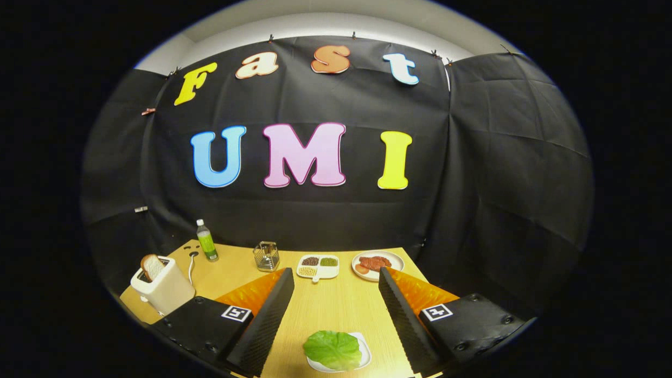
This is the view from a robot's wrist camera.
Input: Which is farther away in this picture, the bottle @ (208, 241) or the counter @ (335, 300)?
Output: The bottle.
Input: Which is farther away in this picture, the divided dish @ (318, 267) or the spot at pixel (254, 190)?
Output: The spot at pixel (254, 190).
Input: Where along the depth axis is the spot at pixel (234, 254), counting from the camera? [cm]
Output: 69.4 centimetres.
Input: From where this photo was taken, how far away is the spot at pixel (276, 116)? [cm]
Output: 70.4 centimetres.
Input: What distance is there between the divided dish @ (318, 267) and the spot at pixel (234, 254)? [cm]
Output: 43.1 centimetres.
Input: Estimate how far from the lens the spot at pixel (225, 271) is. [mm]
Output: 538 millimetres.
